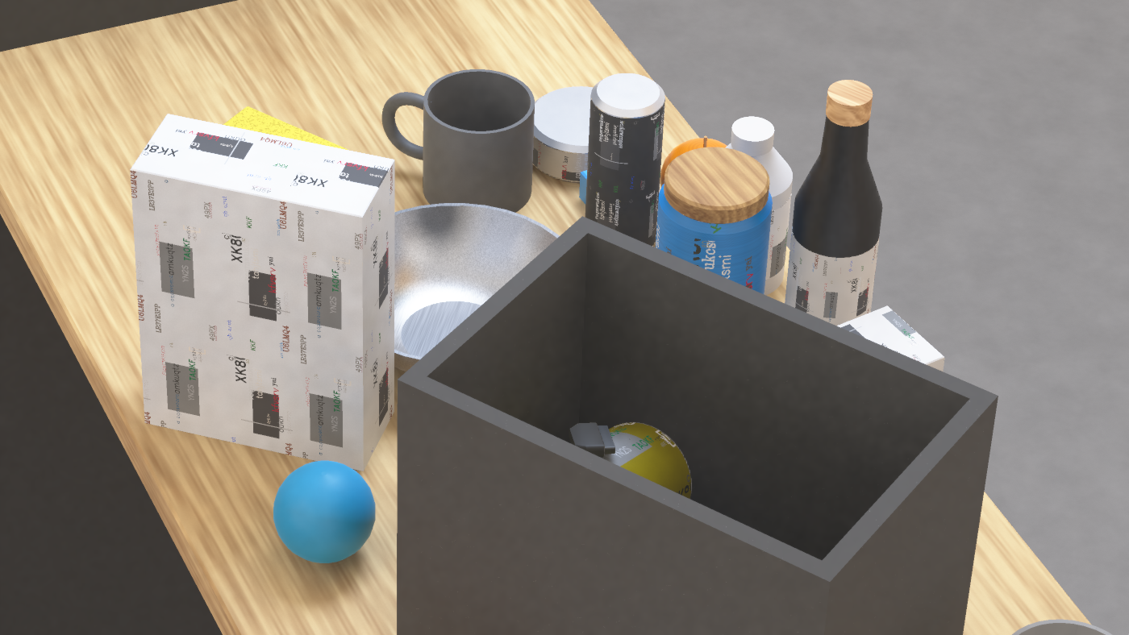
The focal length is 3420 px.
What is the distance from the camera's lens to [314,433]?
7.544ft

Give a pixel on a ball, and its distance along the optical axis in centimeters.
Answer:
[324, 512], 219.3 centimeters

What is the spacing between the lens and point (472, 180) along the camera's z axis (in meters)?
2.50

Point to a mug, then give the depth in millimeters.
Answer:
(472, 139), 2481 millimeters

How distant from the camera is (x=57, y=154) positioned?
257.6 centimetres

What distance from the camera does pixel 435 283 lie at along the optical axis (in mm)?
2455

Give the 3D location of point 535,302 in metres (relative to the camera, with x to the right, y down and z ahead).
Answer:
(-0.018, -0.009, 2.135)

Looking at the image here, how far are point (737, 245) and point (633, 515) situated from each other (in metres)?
0.38

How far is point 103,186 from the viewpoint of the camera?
254.7cm

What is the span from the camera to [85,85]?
2.65 meters

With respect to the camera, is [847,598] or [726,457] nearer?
[847,598]

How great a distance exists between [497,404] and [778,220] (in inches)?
14.51

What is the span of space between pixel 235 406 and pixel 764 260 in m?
0.38

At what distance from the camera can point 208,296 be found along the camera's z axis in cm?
225.1

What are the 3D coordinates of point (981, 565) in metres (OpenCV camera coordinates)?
(0.276, 0.164, 2.257)

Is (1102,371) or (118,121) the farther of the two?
(1102,371)

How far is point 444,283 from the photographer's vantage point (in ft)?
8.06

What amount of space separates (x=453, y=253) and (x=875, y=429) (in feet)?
1.51

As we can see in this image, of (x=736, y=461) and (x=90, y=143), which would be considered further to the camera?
(x=90, y=143)
